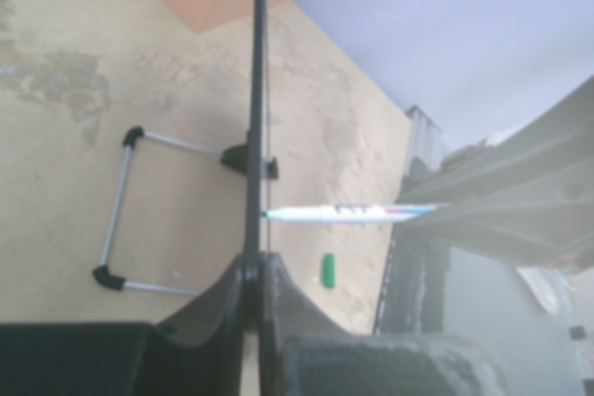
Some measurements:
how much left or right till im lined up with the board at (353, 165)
12.7 cm to the right
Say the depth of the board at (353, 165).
About 56.7 cm
